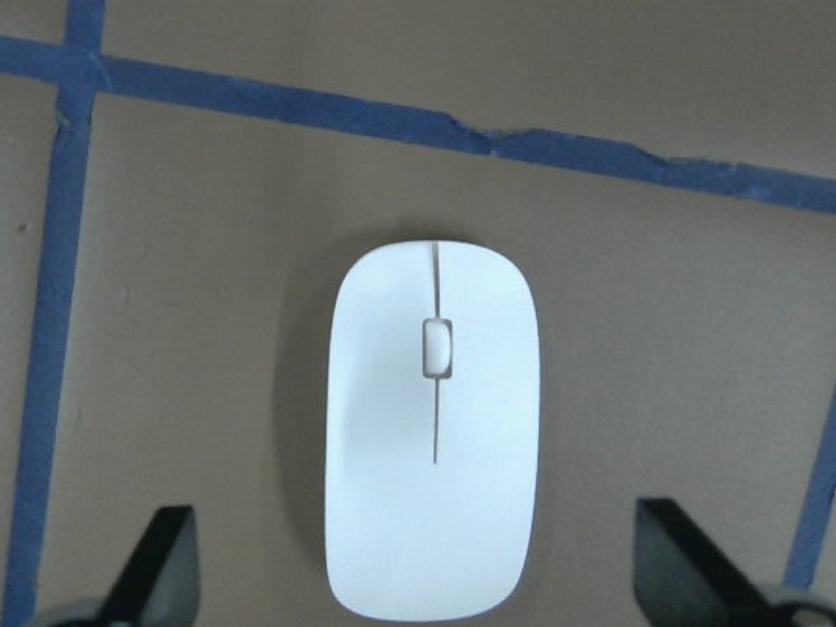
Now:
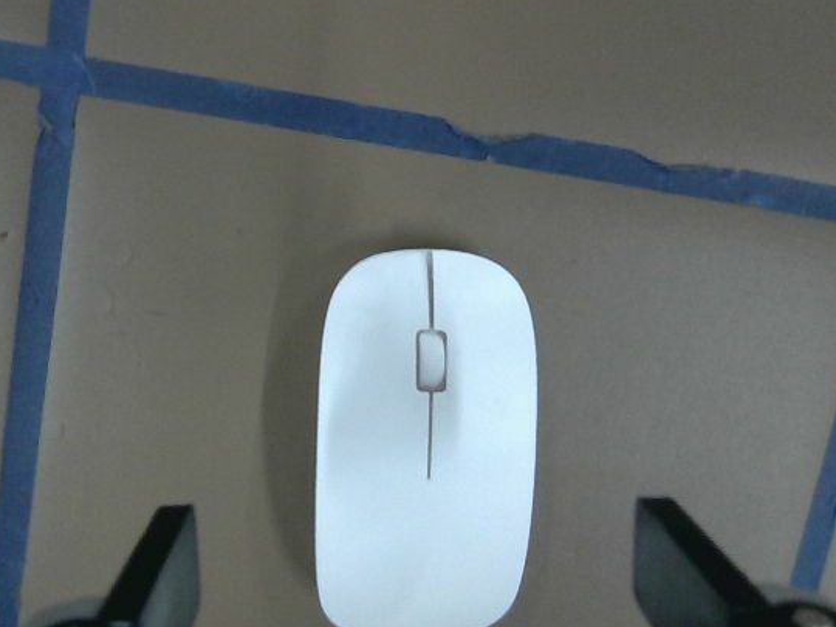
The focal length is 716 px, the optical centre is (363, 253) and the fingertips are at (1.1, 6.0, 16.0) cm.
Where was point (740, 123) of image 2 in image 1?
[737, 118]
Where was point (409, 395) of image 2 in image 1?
[416, 382]
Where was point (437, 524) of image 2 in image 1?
[442, 510]
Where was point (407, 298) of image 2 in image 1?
[414, 288]
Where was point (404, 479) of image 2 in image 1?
[412, 465]
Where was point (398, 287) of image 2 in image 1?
[405, 277]
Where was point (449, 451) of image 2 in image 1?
[455, 438]
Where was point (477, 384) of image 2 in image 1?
[482, 372]
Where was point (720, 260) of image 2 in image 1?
[718, 251]
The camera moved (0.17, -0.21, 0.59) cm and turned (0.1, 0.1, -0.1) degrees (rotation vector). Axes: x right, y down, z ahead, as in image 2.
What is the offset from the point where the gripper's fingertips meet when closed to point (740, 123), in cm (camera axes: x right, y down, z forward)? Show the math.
In image 1: (737, 118)
Lens distortion: small
With the camera's turn undone = (737, 118) rotated by (-0.1, -0.1, 0.1) degrees = (736, 120)
Parallax in x = 736 − 740 = -4 px, too small to triangulate
Estimated depth ≈ 20.1 cm
Right of the camera = (x − centre x) × depth / focal length = (740 − 363) × 20.1 / 716 = 10.6 cm
Down from the camera = (y − centre y) × depth / focal length = (123 − 253) × 20.1 / 716 = -3.6 cm
Offset = (right, down, depth) − fingertips = (10.6, -3.6, 20.1) − (1.1, 6.0, 16.0) = (9.5, -9.6, 4.1) cm
Would closing now pinch that exact spot? no
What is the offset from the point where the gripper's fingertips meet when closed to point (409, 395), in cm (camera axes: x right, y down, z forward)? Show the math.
In image 1: (416, 382)
Lens distortion: small
With the camera's turn undone = (416, 382) rotated by (-0.1, -0.1, 0.1) degrees = (415, 383)
Parallax in y = 383 − 395 = -12 px
Pixels from centre = 383 − 253 = 130 px
Depth = (focal length × move down − pixels from centre × move ahead) / parallax = (716 × (-0.21) − 130 × 0.59) / (-12) = (-150.36 − 76.7) / (-12) = -227.06 / (-12) = 18.9 cm
Right of the camera = (x − centre x) × depth / focal length = (409 − 363) × 18.9 / 716 = 1.2 cm
Down from the camera = (y − centre y) × depth / focal length = (395 − 253) × 18.9 / 716 = 3.7 cm
Offset = (right, down, depth) − fingertips = (1.2, 3.7, 18.9) − (1.1, 6.0, 16.0) = (0.1, -2.3, 2.9) cm
Would closing now pinch that exact spot? no
